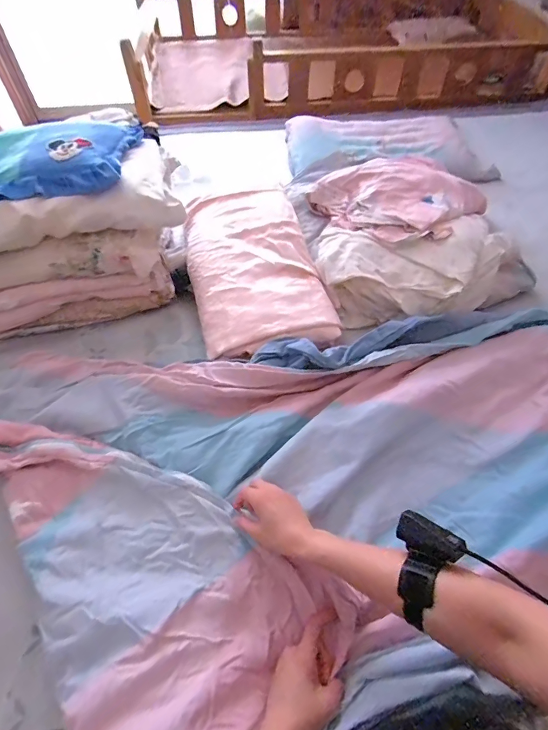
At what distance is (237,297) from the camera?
81.2 centimetres

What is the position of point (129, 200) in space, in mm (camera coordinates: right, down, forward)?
(-272, -312, 732)

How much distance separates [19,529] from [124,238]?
0.537 meters

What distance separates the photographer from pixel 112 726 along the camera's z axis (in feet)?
1.419

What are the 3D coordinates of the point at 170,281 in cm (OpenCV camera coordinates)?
(-23.9, -19.3, 89.5)

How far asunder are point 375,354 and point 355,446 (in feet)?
0.595

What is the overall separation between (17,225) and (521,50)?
1798 mm

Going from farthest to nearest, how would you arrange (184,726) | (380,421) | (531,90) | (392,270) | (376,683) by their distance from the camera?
1. (531,90)
2. (392,270)
3. (380,421)
4. (376,683)
5. (184,726)

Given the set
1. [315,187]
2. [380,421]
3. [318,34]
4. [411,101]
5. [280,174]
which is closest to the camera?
[380,421]

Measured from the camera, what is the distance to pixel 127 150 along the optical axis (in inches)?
34.04

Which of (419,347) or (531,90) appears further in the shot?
(531,90)

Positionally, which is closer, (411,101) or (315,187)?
(315,187)

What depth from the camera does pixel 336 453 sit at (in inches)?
26.37

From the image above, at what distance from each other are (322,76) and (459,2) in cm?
90.8

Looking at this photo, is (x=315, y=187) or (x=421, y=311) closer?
(x=421, y=311)

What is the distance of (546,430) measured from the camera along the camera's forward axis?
68.5cm

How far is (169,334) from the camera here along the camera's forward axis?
831mm

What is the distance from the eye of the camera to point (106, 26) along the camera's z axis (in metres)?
2.142

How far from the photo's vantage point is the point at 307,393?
2.471ft

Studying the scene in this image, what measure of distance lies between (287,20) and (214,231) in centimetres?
199.5

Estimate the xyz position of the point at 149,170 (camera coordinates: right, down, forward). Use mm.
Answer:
(-261, -406, 810)

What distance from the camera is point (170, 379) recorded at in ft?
2.258

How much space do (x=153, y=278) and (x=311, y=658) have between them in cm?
74.1
